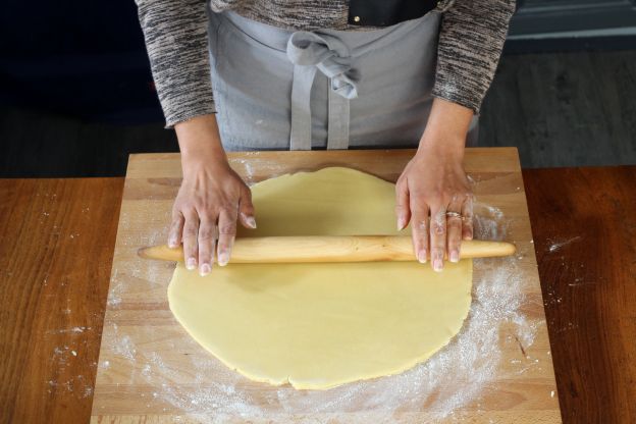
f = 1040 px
- Not the pixel distance, the real one: how far is the rolling pin at (330,248) from the gray apron at (323,85)?
- 0.27 metres
- What's the distance from my viewpoint to the rolled dough at (323,296)?
- 1.37 metres
- So how far away from us is the rolling pin at (330,248) in this picture?
- 1.36 metres
- What is the true 3D distance from the point at (419,352) to the rolled dough at (323,296)?
- 0.15 metres
- Less than 3.7 metres between the lens and the gray apron? Answer yes or no.
- yes
- I'd like the distance from the camera to the point at (419,352).
- 1.32 metres
